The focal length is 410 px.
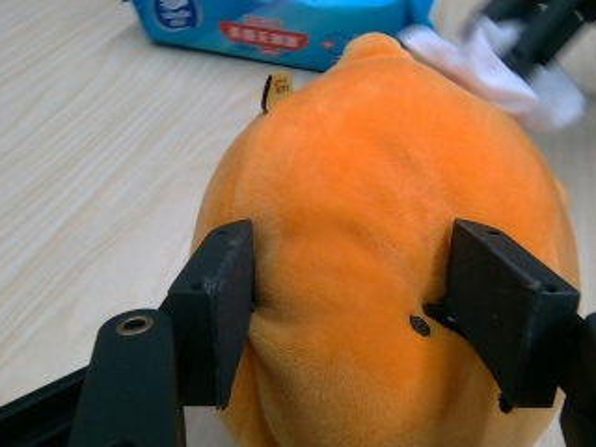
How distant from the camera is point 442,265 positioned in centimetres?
9.2

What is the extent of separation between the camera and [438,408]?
0.269 feet

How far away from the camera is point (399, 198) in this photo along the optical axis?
0.09 metres

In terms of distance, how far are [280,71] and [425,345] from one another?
248mm

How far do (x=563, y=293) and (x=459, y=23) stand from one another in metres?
0.35

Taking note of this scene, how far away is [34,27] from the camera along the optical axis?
0.32 metres

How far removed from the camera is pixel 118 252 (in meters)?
0.19

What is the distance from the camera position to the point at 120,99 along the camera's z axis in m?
0.27

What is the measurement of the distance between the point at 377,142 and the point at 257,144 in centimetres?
2.8

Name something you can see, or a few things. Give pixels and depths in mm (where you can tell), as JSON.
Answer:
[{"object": "small tag", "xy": [278, 88]}, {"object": "fabric", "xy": [369, 231], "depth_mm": 89}]

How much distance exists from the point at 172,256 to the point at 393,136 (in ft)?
0.44

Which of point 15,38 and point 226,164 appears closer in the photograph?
point 226,164

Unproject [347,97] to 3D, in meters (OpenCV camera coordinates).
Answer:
(0.012, -0.030, 0.097)

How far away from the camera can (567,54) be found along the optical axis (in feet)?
1.06

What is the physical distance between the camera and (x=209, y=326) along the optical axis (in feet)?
0.22

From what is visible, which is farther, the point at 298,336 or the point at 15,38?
the point at 15,38

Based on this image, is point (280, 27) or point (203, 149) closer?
point (203, 149)

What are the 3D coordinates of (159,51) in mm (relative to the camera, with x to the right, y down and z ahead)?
(-102, -127, 303)
